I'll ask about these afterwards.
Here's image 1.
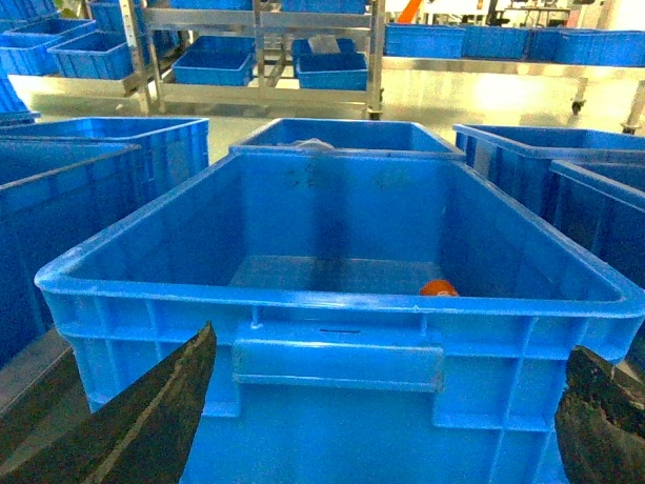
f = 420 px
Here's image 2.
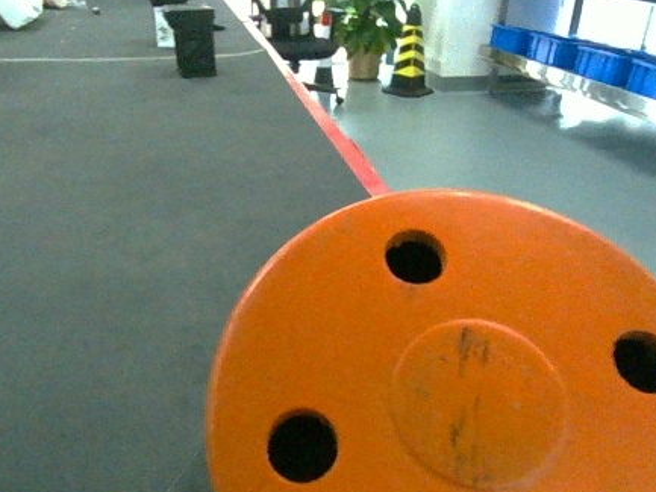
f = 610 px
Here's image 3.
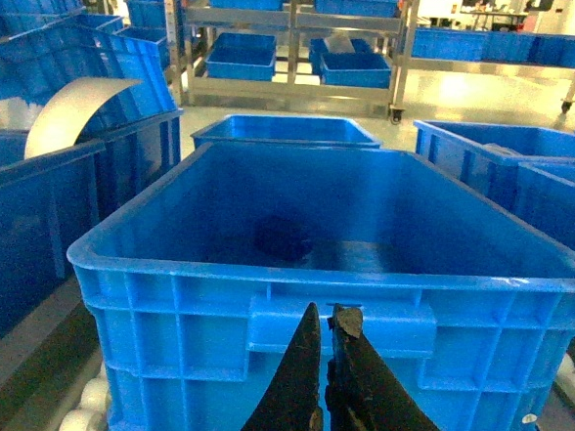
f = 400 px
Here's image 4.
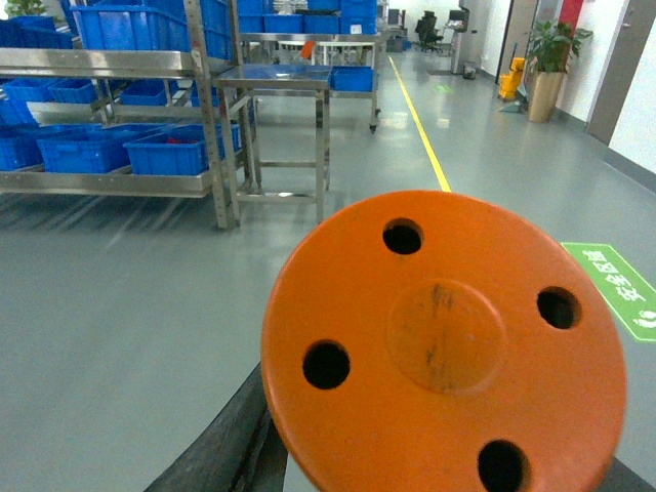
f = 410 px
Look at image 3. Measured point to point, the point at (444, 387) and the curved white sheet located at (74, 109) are 547 millimeters apart.
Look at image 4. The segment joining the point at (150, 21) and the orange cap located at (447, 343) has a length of 1996 millimeters.
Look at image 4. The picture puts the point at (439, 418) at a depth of 73 millimeters.
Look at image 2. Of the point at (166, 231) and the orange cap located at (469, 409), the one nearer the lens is the orange cap located at (469, 409).
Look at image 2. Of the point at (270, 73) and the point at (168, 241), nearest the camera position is the point at (168, 241).
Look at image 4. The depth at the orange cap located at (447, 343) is 77 millimeters.
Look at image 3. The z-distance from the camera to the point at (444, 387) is 236 millimeters.
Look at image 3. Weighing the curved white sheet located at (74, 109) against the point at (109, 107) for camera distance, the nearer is the curved white sheet located at (74, 109).
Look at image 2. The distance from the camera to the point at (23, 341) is 473 millimeters.
